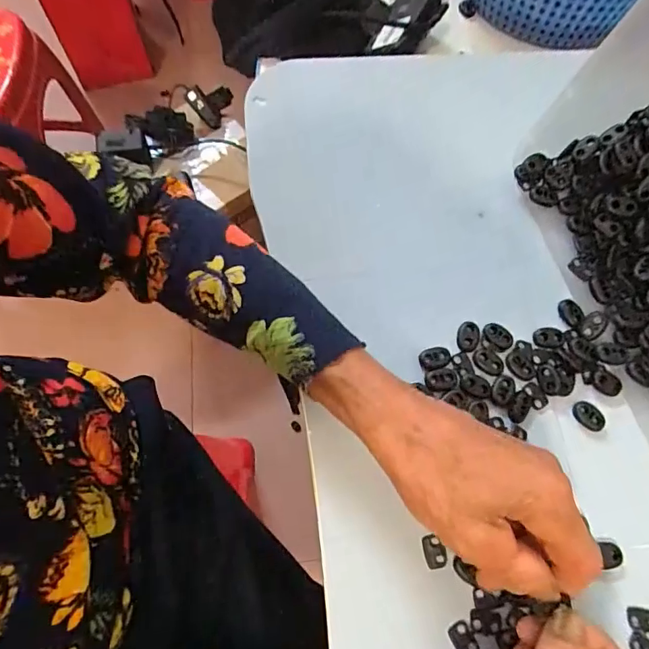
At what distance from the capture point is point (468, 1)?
555 mm

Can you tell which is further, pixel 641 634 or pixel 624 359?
pixel 624 359

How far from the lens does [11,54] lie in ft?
2.863

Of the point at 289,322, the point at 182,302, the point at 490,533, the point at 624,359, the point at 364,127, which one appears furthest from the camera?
the point at 364,127

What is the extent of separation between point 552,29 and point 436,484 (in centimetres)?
51.1

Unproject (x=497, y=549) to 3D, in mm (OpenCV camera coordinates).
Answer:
(79, 103, 225)

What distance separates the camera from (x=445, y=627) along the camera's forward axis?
0.948ft

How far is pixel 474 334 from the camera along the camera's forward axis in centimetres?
35.0

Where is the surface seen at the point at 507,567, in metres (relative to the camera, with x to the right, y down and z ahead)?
(0.084, 0.111, 0.225)

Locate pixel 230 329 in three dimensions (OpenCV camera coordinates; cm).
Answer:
(-5.7, 0.3, 29.7)

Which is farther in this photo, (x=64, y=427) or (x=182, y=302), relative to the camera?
(x=64, y=427)

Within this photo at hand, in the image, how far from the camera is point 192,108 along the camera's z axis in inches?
37.47

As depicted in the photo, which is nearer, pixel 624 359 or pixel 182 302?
pixel 182 302

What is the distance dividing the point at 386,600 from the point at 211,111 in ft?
2.989

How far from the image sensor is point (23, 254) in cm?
24.0

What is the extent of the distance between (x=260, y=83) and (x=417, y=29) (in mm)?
186

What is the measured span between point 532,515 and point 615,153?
279 millimetres

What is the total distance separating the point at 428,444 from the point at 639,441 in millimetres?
192

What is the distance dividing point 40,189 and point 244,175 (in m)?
0.728

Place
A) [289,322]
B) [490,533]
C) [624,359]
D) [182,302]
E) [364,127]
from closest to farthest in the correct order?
[490,533] < [289,322] < [182,302] < [624,359] < [364,127]

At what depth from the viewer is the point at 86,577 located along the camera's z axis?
0.997 feet

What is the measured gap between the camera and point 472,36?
0.567 metres

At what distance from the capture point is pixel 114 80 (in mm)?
1341
